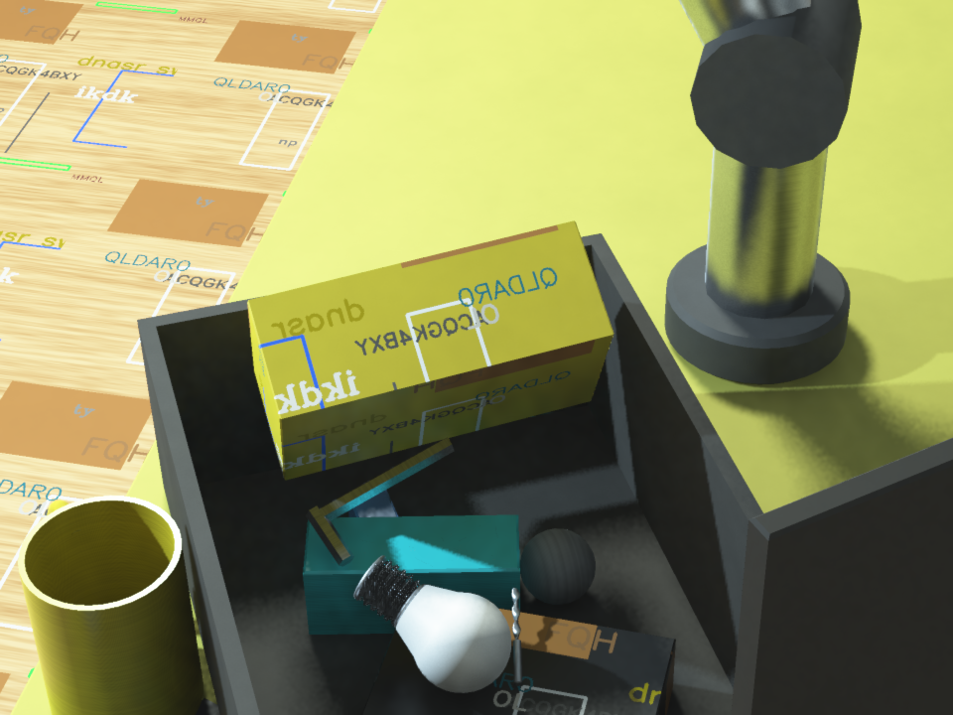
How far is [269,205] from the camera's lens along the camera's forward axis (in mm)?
2473

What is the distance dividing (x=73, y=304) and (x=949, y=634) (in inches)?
74.92

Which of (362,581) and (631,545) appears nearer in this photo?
(362,581)

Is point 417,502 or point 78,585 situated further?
point 417,502

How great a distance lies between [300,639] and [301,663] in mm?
17

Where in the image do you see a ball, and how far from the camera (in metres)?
(557, 566), 1.044 metres

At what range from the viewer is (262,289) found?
4.245ft

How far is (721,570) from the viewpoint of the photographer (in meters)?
1.004

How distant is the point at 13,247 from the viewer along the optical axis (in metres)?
2.414

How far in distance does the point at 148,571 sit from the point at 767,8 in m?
0.439

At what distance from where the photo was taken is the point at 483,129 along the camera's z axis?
56.46 inches

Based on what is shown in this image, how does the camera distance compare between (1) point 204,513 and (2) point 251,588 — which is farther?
(2) point 251,588

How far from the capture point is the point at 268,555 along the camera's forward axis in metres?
1.102

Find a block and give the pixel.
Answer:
(417, 551)

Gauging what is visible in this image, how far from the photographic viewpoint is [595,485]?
3.743 feet

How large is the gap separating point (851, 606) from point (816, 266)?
2.530ft

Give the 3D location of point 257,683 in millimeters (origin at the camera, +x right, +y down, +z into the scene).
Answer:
(-111, 166, 1031)

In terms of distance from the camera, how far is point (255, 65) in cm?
272.9

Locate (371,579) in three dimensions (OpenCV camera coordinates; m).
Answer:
(-0.050, 0.106, 0.969)
